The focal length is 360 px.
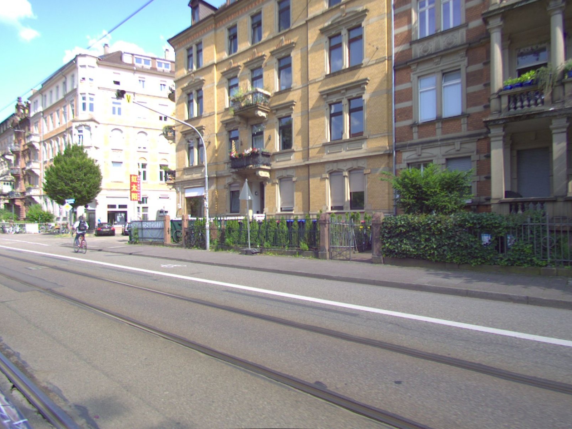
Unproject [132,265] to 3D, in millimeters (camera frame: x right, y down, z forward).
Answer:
(-5569, 1781, 12722)

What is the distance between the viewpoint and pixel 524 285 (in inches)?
297

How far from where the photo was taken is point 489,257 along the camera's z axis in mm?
9276

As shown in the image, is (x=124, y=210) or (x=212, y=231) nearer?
(x=212, y=231)

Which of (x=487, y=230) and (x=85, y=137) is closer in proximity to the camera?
(x=487, y=230)

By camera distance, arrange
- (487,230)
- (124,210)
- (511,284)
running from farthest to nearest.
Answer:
(124,210) → (487,230) → (511,284)

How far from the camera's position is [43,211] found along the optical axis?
49.6 metres

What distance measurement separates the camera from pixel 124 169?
139ft

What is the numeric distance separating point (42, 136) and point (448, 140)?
54440 millimetres

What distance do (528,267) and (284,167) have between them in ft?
47.0

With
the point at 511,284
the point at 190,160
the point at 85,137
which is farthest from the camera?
the point at 85,137

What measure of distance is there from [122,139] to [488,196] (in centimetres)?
4023

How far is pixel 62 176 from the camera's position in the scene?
3362 cm

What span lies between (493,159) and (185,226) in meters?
13.5

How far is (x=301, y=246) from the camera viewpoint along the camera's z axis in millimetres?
13378

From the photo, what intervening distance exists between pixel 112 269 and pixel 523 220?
1267cm

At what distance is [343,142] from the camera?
61.3 ft

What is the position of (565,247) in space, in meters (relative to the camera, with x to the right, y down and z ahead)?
(6.67, 0.76, 8.77)

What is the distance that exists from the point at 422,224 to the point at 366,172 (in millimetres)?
7880

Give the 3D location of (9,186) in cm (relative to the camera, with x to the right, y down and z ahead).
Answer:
(-4638, -464, 5824)

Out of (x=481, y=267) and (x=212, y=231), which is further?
(x=212, y=231)

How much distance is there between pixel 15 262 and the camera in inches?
537

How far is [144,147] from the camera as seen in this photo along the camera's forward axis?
43.9 m
